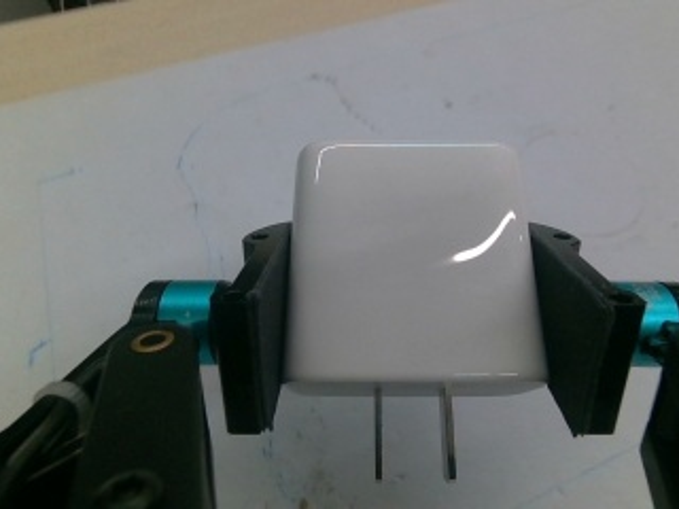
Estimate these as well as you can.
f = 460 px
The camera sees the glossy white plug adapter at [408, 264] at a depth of 9.2 cm.
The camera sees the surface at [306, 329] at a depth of 8.9 cm.
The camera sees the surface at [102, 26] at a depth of 24.9 cm.
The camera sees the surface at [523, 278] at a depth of 8.9 cm.
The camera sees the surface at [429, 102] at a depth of 19.8 cm.
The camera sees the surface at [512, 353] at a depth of 8.4 cm.
